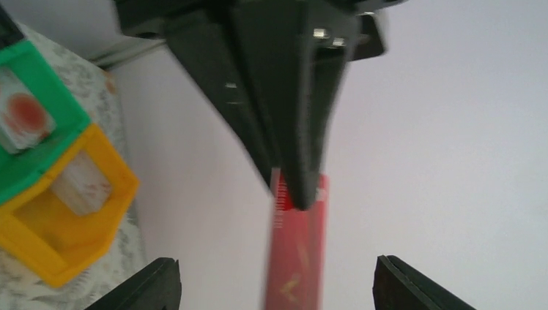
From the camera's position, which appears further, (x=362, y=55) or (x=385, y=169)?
(x=385, y=169)

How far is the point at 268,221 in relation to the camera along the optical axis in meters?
0.531

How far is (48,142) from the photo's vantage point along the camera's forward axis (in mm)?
393

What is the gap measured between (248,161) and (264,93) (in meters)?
0.463

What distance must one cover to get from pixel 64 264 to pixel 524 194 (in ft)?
2.004

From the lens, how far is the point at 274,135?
4.12 inches

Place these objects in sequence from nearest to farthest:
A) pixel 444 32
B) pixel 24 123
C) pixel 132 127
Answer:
pixel 24 123, pixel 444 32, pixel 132 127

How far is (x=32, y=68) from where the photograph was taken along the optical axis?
38.9 cm

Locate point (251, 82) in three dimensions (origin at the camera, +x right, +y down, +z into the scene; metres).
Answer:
(-0.007, -0.023, 0.102)

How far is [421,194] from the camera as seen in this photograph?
472 millimetres

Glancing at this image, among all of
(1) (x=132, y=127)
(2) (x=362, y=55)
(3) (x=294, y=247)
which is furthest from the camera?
(1) (x=132, y=127)

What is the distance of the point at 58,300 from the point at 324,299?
14.51 inches

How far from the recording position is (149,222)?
1.932 ft

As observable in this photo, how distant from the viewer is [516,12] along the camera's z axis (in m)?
0.475

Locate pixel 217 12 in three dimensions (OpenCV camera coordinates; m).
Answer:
(-0.017, -0.043, 0.095)

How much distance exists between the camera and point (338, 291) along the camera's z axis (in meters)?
0.481

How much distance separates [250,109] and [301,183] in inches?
1.25

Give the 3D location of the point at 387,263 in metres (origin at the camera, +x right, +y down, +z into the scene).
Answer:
(0.031, 0.030, 0.086)

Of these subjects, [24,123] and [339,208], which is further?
[339,208]

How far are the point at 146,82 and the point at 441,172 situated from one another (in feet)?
1.868

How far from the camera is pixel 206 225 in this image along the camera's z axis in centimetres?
55.9

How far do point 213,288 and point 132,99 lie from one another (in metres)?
0.406

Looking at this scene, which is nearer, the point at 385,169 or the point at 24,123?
the point at 24,123
